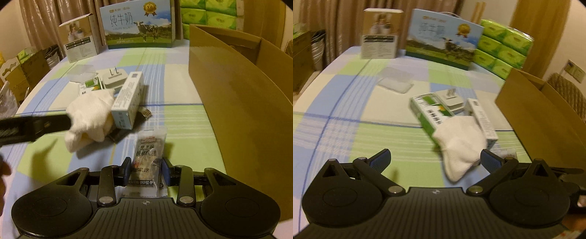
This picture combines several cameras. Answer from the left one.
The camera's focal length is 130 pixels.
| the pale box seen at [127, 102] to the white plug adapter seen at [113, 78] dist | 11.3 centimeters |
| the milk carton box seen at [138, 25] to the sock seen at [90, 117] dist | 41.6 centimeters |
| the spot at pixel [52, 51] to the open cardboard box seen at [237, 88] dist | 156.0 centimeters |
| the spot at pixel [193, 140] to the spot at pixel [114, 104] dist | 12.6 centimeters |
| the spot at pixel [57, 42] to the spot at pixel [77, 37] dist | 113.5 centimeters |
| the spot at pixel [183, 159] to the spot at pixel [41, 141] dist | 26.6 centimeters |
